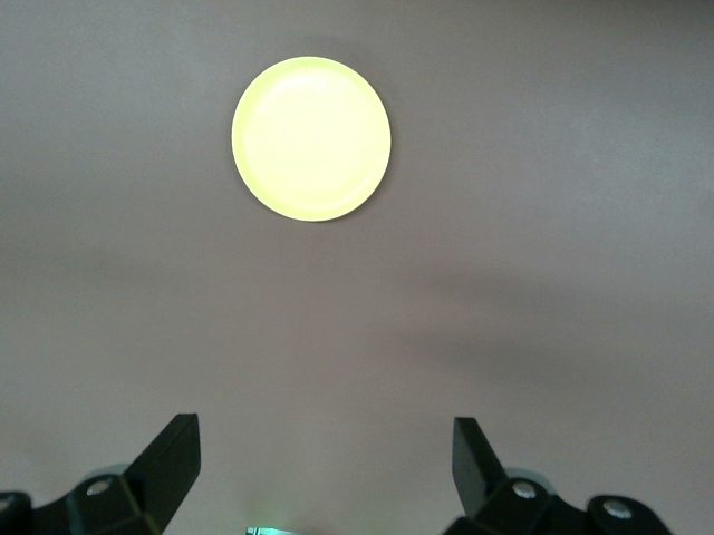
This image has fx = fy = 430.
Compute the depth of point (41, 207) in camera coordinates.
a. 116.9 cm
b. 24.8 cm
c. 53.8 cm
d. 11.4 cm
c
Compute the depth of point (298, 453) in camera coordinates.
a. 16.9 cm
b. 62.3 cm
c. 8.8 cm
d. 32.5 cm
b
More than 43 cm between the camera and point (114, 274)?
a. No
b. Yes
b
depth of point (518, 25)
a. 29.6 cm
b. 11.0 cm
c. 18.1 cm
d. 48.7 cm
d
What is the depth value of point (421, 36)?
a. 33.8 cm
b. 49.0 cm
b
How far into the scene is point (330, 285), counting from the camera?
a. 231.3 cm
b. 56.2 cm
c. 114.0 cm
b
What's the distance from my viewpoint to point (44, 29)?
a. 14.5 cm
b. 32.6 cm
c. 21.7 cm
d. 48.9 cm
d
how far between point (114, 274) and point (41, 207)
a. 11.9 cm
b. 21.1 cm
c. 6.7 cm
a
